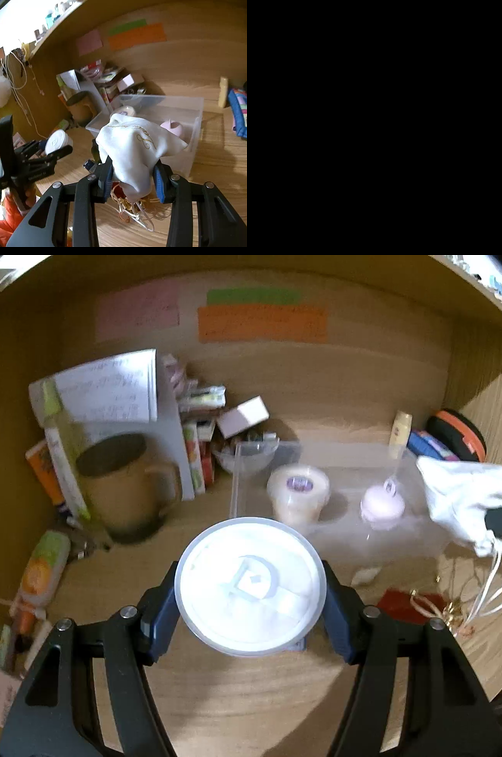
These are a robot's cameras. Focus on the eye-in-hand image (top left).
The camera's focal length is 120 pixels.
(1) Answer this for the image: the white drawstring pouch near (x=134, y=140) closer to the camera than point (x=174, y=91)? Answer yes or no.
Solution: yes
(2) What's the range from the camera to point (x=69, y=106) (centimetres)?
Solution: Its depth is about 37.8 centimetres.
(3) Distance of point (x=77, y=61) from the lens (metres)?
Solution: Approximately 0.486 metres.
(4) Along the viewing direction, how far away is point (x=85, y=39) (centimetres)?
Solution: Depth: 38.7 centimetres.
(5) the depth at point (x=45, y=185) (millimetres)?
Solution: Roughly 268 millimetres from the viewpoint.
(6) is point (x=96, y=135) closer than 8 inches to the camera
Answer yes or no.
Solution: no
